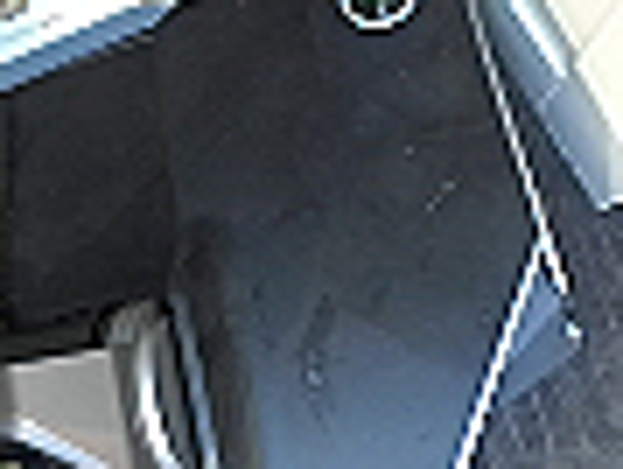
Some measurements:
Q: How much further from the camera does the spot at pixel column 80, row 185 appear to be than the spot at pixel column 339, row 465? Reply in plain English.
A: About 11.3 cm.
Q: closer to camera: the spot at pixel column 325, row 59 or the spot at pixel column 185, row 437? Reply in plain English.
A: The spot at pixel column 185, row 437 is the nearer one.
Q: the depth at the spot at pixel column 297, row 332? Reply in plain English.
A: I'd estimate 41.5 cm.
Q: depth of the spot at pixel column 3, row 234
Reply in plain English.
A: Close to 50.3 cm.
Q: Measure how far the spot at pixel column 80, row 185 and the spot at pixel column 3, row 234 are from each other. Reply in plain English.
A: About 8.4 cm apart.
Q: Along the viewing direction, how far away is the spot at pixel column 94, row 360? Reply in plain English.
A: Maybe 31.1 cm.
